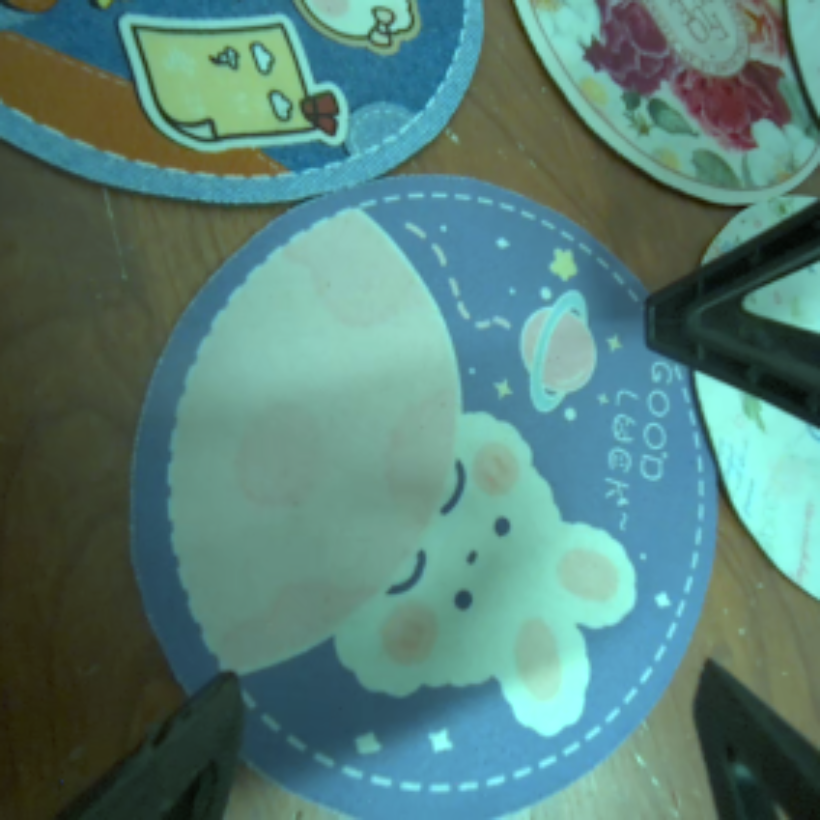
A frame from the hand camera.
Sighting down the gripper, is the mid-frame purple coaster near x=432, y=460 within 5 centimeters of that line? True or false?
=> true
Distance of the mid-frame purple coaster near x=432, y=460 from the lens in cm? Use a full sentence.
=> The camera is separated from the mid-frame purple coaster near x=432, y=460 by 13.8 centimeters.
